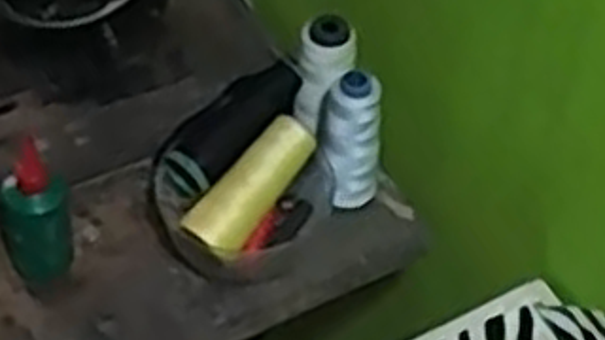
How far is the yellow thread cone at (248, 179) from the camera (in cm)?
85.9
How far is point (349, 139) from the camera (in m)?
0.88
